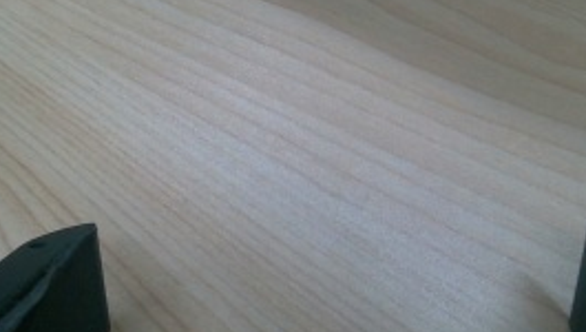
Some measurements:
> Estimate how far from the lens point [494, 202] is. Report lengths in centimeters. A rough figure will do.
13cm from the camera.
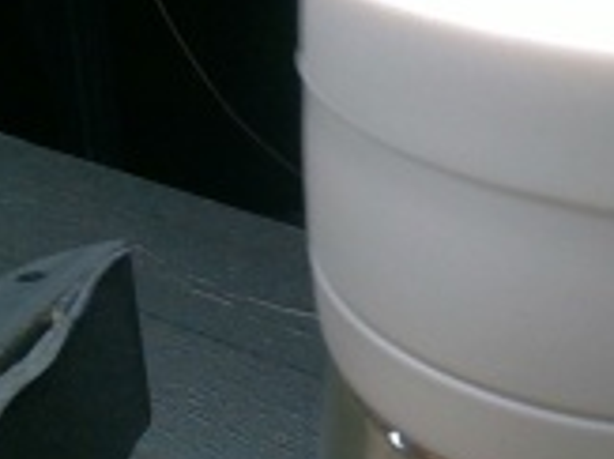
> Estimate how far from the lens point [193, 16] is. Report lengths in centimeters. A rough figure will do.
156cm from the camera.
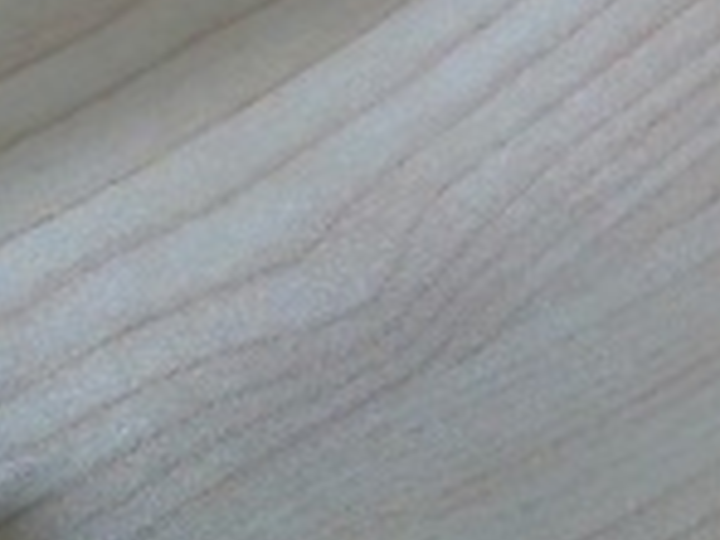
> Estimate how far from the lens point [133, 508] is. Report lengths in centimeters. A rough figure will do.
11cm from the camera.
